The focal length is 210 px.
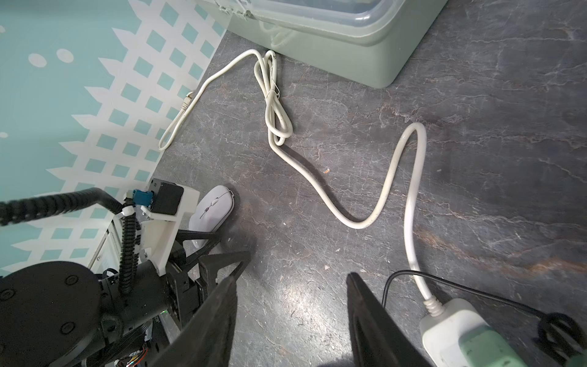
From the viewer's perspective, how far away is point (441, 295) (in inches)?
7.54

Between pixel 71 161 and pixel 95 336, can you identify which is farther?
pixel 71 161

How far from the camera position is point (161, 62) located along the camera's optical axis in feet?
1.552

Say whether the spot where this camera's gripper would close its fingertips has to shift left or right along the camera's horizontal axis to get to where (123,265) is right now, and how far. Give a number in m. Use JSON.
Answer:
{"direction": "left", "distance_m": 0.156}

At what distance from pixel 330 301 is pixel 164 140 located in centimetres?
49.3

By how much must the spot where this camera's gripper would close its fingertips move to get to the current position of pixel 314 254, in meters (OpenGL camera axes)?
(0.032, -0.040, -0.164)

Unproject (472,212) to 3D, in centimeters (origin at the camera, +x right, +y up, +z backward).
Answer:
(17.4, -3.1, -19.3)

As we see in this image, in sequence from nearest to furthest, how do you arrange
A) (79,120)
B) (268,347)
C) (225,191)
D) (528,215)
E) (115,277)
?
(528,215) → (115,277) → (268,347) → (225,191) → (79,120)

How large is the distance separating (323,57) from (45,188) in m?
0.609

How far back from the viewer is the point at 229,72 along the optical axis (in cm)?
43.1

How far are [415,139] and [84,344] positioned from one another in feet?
1.080

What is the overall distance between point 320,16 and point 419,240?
221 millimetres

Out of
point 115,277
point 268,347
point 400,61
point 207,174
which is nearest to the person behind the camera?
point 115,277

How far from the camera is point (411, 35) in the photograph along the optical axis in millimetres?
213

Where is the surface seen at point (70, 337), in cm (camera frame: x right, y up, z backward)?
(-13.6, -9.3, -12.8)

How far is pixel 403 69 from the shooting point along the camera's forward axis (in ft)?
0.827

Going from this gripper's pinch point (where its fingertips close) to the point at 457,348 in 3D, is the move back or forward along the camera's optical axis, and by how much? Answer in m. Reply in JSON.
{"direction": "forward", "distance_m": 0.064}

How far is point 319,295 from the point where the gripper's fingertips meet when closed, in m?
0.175

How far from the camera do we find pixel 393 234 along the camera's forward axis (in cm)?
22.1

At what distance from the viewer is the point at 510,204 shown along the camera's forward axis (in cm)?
18.2

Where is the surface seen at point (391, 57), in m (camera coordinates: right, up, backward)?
(0.103, 0.112, -0.206)

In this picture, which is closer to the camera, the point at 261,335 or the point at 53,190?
the point at 261,335

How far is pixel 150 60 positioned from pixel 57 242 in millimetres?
463

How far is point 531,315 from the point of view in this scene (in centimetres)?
16.3

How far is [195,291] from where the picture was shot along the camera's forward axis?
22.5 cm

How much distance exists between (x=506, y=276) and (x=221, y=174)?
37.8 centimetres

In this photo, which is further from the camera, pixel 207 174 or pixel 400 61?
pixel 207 174
